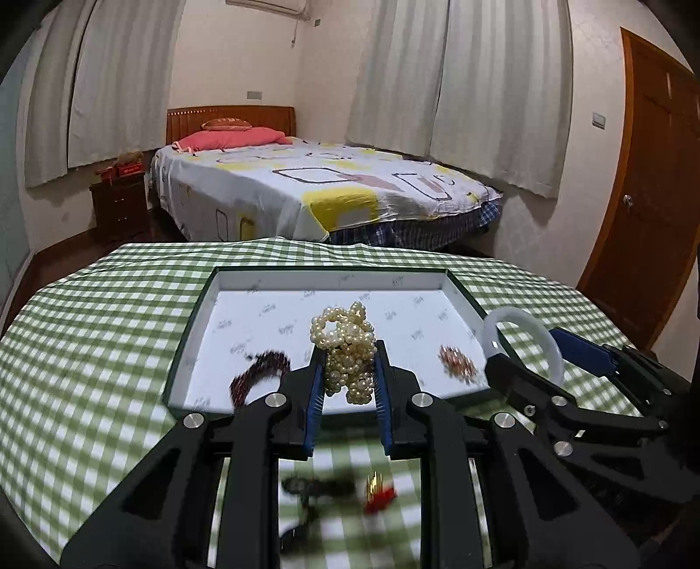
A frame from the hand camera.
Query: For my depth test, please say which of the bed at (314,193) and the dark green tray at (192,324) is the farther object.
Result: bed
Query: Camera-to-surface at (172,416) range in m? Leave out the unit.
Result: 0.159
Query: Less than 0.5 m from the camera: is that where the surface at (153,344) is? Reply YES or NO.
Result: YES
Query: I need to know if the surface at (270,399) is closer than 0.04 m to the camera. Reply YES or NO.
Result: NO
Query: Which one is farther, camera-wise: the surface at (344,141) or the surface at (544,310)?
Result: surface at (344,141)
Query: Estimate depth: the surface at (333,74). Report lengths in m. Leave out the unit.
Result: 2.023
